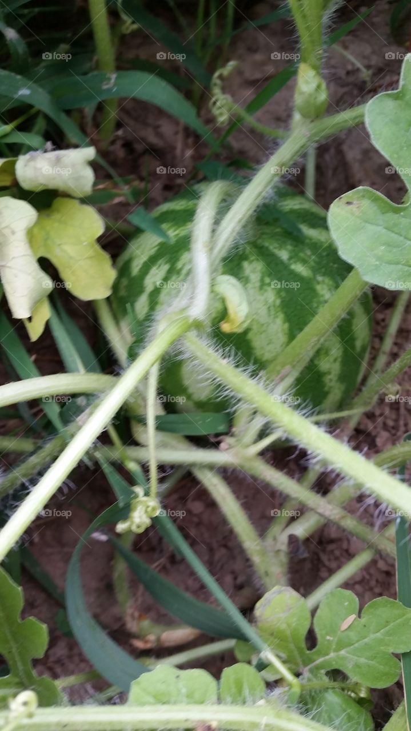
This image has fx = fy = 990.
Which of the two, the grass blade at pixel (89, 626) or the watermelon leaf at pixel (198, 686), is further from the camera?
The grass blade.
Determine the length of the green flower bud.
Around 30 mm.
Would you say the watermelon is wider than 70 mm?
Yes.
How long would the watermelon leaf at pixel (198, 686) be if I held it up to a ruler?
Around 109 mm.
Planning a pinch grasp on the green flower bud: how wide is it?
Around 17 mm.
